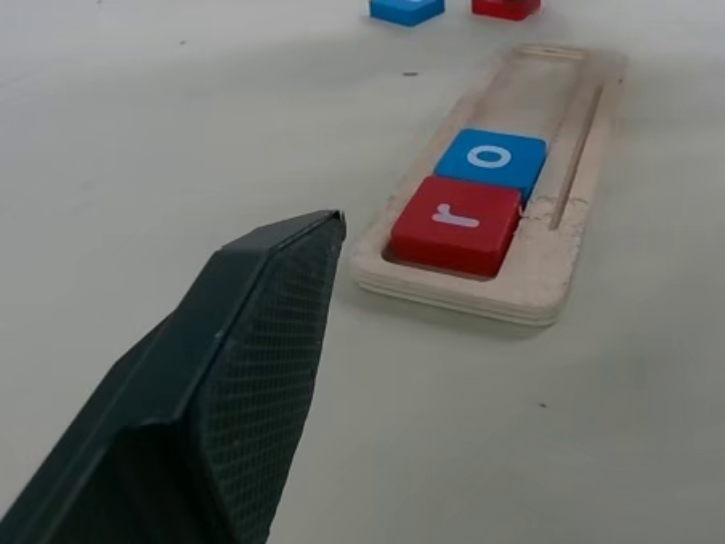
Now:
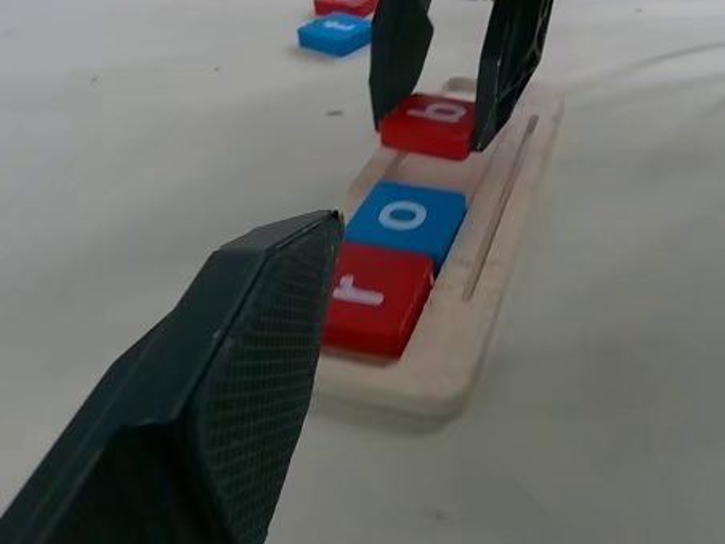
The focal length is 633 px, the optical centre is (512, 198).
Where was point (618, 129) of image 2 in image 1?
[685, 95]
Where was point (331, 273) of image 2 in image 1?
on the gripper
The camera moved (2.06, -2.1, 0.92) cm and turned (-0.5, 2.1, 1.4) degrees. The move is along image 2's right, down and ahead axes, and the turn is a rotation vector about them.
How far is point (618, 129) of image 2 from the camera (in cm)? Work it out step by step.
Match in image 1: (685, 95)
Lens distortion: small
Without the rotation = (685, 95) rotated by (0.5, -2.1, -1.4) degrees = (658, 86)
Shift in y = 86 − 129 = -43 px
Pixels from centre = 86 − 198 = -112 px
Depth = (focal length × move down − pixels from centre × move ahead) ÷ shift = (633 × (-2.1) − (-112) × 0.92) ÷ (-43) = (-1329.3 − (-103.04)) ÷ (-43) = -1226.26 ÷ (-43) = 28.5 cm
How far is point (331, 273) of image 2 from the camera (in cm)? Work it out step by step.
Match in image 1: it moves with the camera, so can't triangulate
Depth ≈ 9.9 cm
